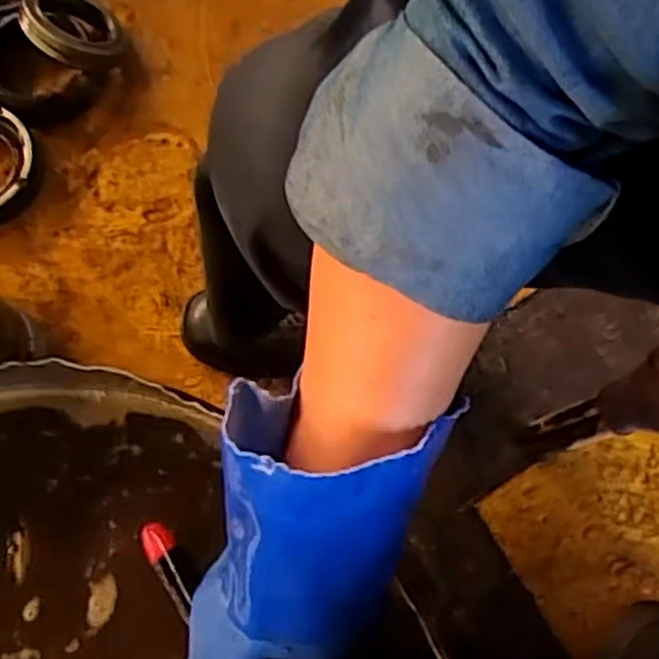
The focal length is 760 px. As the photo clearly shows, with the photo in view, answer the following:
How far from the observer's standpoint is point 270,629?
32.4 cm

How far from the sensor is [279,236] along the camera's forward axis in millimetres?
334

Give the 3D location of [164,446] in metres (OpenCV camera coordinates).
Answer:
(-0.101, 0.072, 0.463)

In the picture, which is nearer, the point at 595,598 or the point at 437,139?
the point at 437,139

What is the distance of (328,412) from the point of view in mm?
297

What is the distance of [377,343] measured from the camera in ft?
0.933

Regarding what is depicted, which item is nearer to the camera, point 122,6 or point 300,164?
point 300,164

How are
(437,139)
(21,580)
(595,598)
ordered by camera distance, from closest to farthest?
1. (437,139)
2. (21,580)
3. (595,598)

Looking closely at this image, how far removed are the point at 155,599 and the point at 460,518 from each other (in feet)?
1.197

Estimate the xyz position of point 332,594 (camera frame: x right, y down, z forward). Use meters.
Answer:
(0.001, 0.112, 0.320)

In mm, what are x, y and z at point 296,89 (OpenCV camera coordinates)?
(-13, -99, 311)

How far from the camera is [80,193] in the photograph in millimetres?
799

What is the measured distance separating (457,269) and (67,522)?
1.006 feet

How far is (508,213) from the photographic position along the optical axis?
254 millimetres

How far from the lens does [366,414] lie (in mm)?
293

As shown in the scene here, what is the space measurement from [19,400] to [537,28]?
0.382m

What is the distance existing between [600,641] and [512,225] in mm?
566

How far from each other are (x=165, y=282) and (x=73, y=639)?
1.342 ft

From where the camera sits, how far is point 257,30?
843 millimetres

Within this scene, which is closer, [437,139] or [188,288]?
[437,139]

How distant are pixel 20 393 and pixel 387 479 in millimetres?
278

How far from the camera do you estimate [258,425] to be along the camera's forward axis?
12.43 inches

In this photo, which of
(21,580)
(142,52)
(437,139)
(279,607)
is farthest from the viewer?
(142,52)
